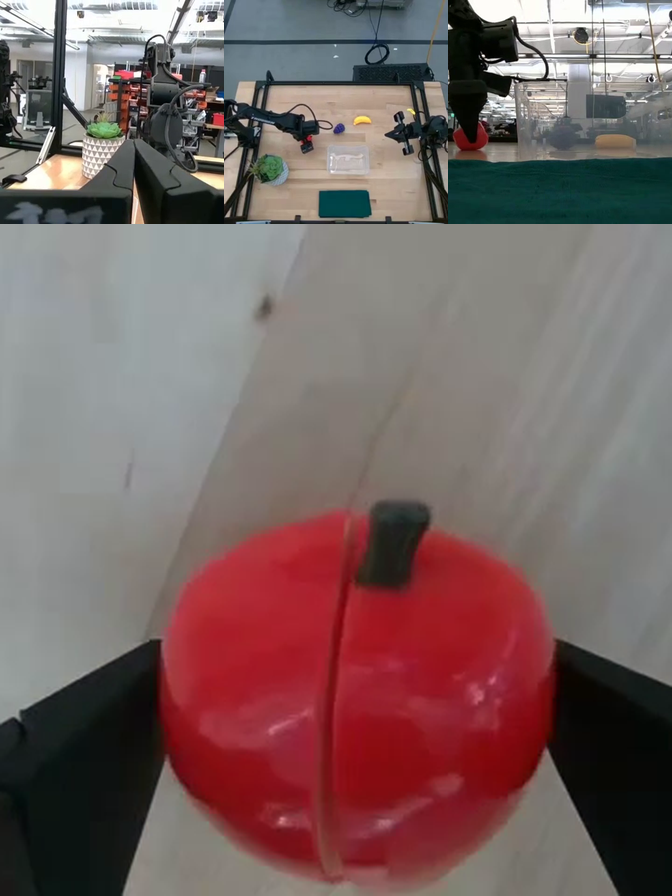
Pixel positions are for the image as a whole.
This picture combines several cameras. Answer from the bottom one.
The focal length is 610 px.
Aligning the claw with the dark stem @ (397, 544) in the tool frame takes 0.1 inches right and 1.2 inches up.
